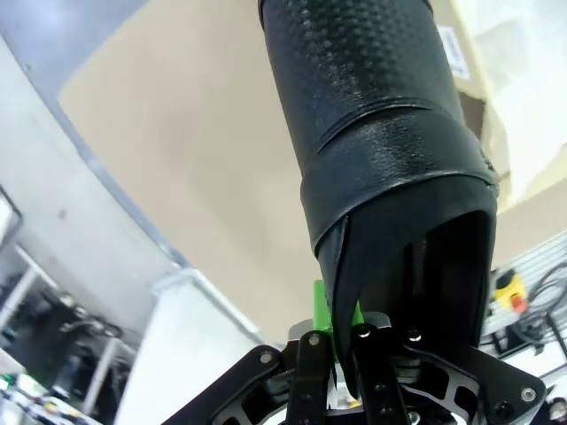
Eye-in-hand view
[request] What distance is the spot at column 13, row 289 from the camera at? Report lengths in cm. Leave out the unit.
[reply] 178.2
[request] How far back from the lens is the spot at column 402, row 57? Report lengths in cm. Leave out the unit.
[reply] 9.5
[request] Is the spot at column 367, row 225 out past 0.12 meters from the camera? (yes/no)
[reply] No.
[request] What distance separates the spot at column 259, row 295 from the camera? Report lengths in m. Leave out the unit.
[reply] 0.533
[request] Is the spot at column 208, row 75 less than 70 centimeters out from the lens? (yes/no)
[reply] Yes.
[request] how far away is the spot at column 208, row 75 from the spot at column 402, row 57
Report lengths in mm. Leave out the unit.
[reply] 280
